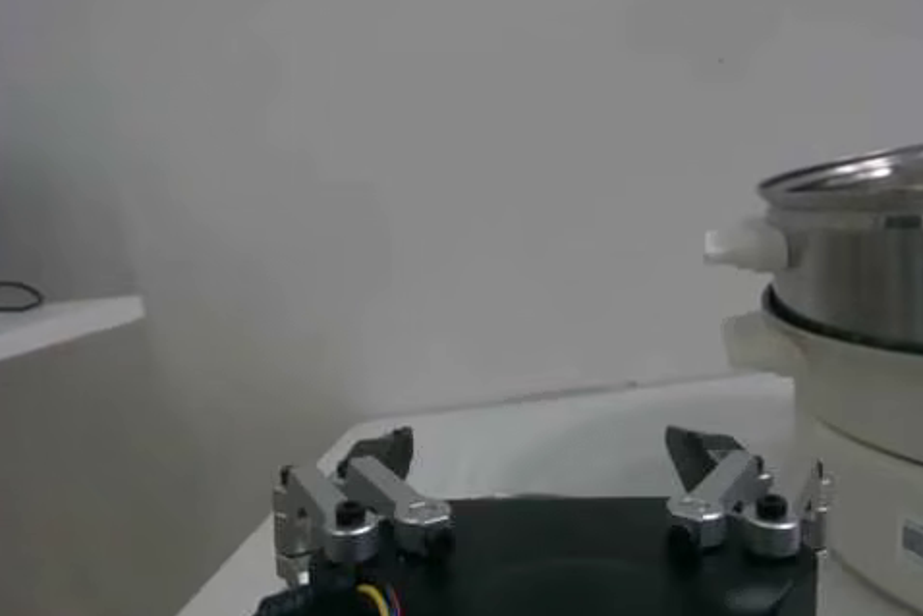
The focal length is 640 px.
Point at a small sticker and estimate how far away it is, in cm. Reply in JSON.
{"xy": [916, 533], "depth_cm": 28.9}
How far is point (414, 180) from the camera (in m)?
0.682
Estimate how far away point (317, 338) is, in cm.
74.2
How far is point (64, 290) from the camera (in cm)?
78.0
